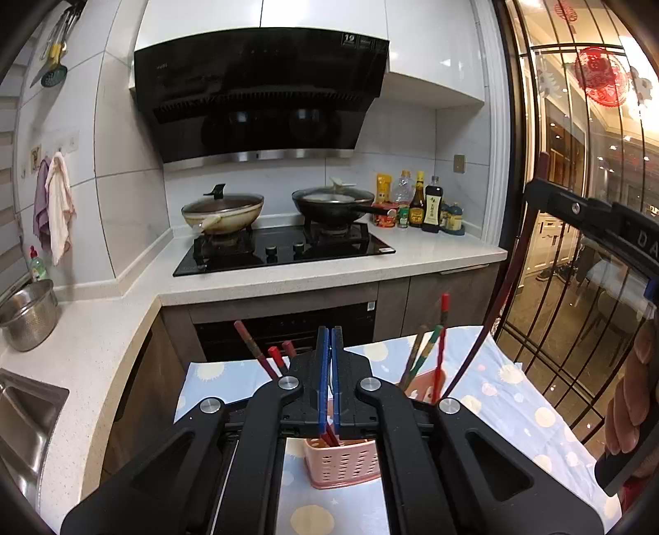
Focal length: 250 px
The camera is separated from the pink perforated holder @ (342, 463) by 0.213 m.
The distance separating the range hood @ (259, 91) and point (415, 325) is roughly 1.027 m.
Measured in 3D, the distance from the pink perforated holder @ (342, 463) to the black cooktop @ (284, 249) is 0.746 m.
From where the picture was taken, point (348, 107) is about 0.886 m away.
